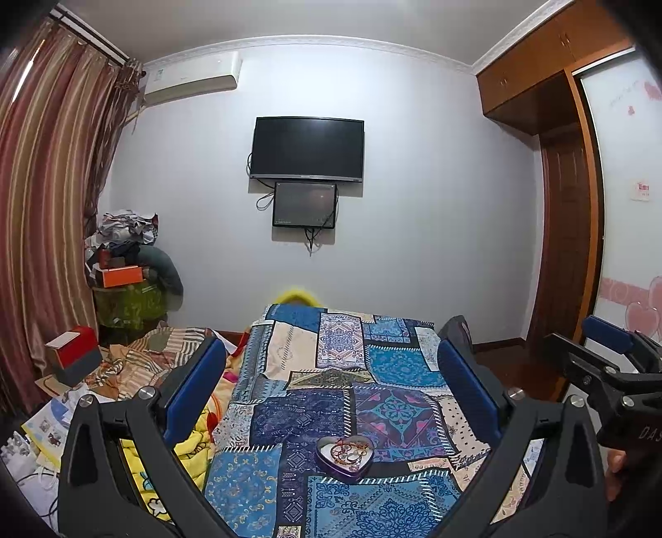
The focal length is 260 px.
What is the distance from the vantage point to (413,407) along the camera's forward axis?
0.484m

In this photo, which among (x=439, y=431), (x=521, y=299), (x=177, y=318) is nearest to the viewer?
(x=439, y=431)

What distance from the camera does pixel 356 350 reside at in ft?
2.861

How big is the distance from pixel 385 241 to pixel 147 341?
61.18 inches

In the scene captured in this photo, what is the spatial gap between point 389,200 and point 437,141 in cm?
62.6

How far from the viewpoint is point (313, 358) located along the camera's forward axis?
31.96 inches

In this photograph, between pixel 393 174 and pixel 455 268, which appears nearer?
pixel 393 174

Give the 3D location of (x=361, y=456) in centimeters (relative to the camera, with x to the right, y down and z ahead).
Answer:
(4.8, 31.3, 33.2)

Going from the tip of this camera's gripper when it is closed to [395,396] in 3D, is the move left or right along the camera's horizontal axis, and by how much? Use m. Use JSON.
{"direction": "right", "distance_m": 0.149}

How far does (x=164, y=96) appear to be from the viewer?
54.28 inches

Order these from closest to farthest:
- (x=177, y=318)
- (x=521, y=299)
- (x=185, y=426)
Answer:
1. (x=185, y=426)
2. (x=177, y=318)
3. (x=521, y=299)

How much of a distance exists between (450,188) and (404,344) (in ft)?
4.224

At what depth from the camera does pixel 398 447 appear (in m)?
0.388

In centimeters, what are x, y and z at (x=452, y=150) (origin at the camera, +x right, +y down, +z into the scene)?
(90.4, -87.8, 162.2)

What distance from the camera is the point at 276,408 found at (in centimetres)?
46.5

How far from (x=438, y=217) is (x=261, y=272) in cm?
129.9

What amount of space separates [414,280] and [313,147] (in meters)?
1.142

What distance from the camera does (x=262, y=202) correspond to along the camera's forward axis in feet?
5.280

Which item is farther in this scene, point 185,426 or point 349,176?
point 349,176

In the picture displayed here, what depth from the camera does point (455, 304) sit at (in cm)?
180.2

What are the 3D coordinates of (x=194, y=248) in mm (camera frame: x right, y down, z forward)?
(-976, -128, 1618)

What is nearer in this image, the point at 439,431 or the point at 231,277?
the point at 439,431

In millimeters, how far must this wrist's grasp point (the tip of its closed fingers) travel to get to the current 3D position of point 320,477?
343

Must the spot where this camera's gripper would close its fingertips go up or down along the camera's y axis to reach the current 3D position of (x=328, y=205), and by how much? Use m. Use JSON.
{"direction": "up", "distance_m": 0.421}

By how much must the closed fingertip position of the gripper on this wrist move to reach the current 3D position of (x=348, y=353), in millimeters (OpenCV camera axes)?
(58, 268, 724)

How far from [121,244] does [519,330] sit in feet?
10.890

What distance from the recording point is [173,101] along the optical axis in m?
1.434
